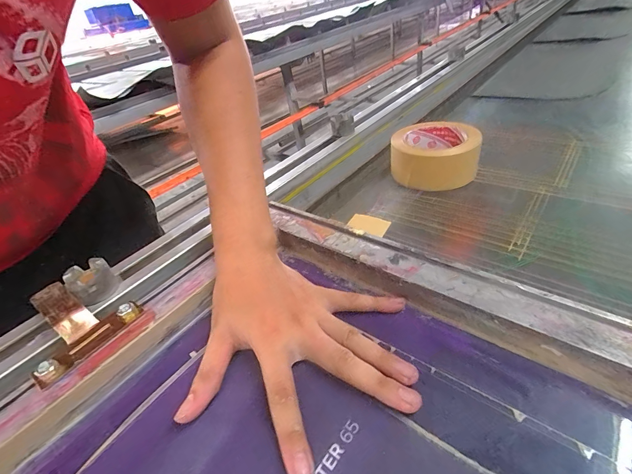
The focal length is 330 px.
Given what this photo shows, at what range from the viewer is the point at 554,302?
23.6 cm

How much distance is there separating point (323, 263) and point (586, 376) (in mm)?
214

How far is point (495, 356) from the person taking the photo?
237 millimetres

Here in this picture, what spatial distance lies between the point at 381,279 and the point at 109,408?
0.774 ft

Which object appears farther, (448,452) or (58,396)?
(58,396)

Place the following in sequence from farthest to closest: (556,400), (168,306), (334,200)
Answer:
(334,200), (168,306), (556,400)

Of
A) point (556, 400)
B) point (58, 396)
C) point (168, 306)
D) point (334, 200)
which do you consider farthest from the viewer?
point (334, 200)

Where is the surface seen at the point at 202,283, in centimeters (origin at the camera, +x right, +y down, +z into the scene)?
(-10.6, 4.3, 30.9)

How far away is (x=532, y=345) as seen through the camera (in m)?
0.227

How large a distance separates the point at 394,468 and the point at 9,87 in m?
0.320

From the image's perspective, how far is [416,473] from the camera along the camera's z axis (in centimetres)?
19.2

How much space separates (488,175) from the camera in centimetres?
43.1

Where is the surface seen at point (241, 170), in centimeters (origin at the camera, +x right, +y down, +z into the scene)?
(-7.2, -6.4, 32.0)

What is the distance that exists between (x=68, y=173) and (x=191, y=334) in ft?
0.679

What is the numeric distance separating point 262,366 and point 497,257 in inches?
9.38

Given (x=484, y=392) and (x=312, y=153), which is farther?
(x=312, y=153)

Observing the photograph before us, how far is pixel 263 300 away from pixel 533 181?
0.367 metres

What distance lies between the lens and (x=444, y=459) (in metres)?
0.192

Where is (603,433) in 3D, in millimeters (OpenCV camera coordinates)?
(162, 111, 187)

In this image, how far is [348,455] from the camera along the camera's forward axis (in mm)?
203

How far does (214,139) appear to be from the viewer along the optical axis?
32.4 cm

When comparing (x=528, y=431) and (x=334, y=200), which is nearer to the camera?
(x=528, y=431)

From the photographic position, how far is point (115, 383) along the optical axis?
0.859ft
